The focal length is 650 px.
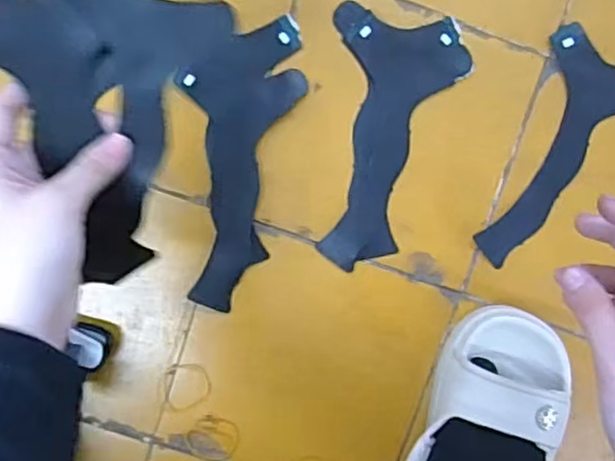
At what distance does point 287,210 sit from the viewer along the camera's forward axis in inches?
20.90

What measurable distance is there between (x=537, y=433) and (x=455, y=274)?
139mm

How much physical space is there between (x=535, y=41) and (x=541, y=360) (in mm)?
250

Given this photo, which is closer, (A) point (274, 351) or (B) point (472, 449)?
(B) point (472, 449)

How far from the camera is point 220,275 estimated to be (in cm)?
53.7

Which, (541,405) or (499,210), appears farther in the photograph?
(499,210)

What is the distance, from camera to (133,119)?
1.322 ft

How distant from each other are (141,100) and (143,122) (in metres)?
0.013

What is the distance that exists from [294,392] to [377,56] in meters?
0.278

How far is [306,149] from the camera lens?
526 millimetres

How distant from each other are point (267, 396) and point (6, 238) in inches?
10.29

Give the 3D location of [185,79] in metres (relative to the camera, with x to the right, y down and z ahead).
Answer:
(-0.090, -0.114, 0.524)

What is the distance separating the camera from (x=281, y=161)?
52.7 cm

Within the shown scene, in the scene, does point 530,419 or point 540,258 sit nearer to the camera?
point 530,419

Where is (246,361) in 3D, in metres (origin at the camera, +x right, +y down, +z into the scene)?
(-0.049, 0.109, 0.544)

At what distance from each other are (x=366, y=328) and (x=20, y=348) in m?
0.271

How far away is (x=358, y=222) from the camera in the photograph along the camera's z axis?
52.7cm

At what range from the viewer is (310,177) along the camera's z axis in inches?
20.75

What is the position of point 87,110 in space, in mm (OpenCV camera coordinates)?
(-123, -67, 398)

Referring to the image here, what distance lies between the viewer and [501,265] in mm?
519

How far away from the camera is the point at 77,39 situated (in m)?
0.391
